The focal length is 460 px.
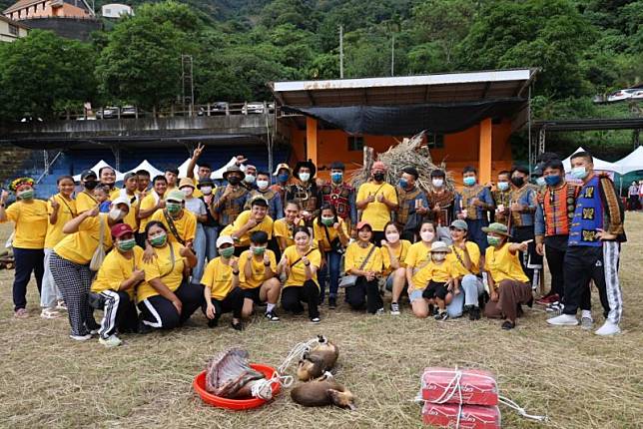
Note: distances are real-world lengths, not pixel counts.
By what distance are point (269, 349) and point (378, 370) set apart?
3.49 feet

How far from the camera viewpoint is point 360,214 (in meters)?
6.42

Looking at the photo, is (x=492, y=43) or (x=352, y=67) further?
(x=352, y=67)

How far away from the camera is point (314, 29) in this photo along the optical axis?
62594 millimetres

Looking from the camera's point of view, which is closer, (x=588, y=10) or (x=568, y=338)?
(x=568, y=338)

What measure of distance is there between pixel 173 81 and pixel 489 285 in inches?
1053

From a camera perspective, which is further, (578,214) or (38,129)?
(38,129)

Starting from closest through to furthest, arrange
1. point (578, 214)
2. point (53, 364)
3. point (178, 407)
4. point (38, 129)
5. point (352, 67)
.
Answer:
point (178, 407)
point (53, 364)
point (578, 214)
point (38, 129)
point (352, 67)

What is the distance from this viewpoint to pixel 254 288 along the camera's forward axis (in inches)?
202

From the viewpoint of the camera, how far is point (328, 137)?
19891mm

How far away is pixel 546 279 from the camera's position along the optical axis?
288 inches

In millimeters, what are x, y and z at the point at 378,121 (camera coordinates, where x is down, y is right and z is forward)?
(-2827, 1739, 14070)

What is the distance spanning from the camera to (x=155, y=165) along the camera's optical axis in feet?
76.9

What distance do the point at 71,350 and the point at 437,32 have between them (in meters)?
43.6

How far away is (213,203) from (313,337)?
248 cm

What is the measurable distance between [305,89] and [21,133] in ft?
65.7

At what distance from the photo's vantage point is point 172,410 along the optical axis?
10.3ft

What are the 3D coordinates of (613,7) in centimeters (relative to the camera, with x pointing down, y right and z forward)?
(-1938, 2732, 4347)

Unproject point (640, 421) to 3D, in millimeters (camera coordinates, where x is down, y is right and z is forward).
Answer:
(1296, 1995, 2906)

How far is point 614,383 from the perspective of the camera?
135 inches

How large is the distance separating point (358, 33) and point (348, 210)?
157 feet

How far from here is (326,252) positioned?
19.8 feet

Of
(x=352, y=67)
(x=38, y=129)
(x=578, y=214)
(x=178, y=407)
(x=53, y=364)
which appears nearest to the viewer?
(x=178, y=407)
